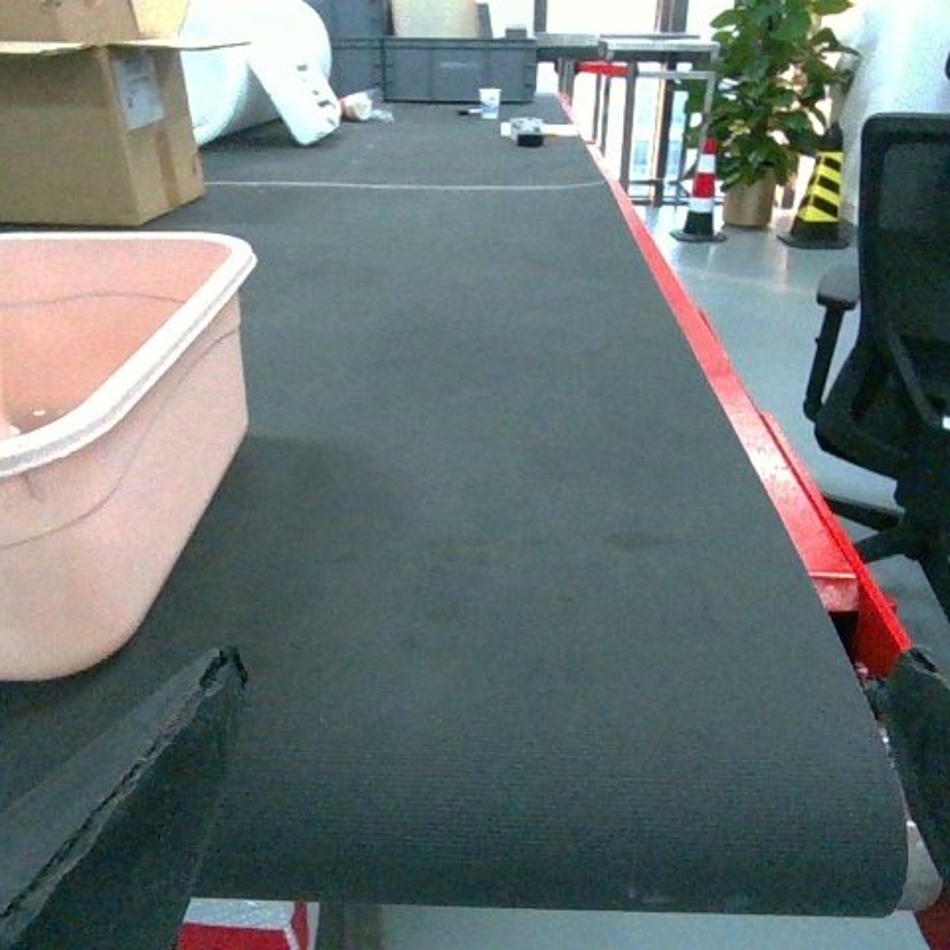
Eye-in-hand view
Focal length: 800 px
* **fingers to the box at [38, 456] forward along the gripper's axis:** 18.2 centimeters
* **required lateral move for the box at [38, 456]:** left
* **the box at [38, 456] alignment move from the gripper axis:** left 17.8 centimeters and down 6.6 centimeters
